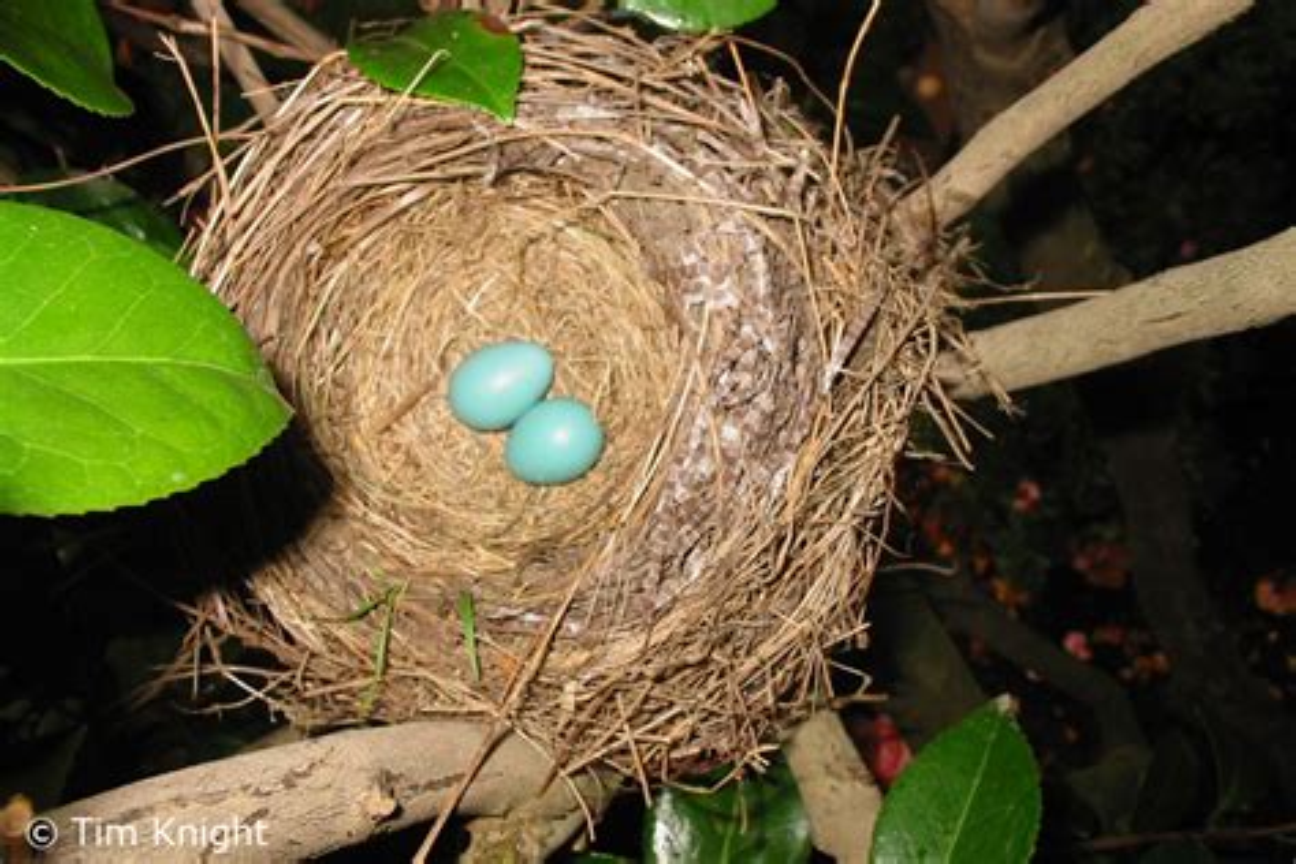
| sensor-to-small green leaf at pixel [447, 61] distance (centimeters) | 41.0 |
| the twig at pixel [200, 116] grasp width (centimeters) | 0.2 |
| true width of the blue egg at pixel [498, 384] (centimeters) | 2.1 |
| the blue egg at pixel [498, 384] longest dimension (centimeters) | 3.0 |
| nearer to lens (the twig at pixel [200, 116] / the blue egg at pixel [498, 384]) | twig |
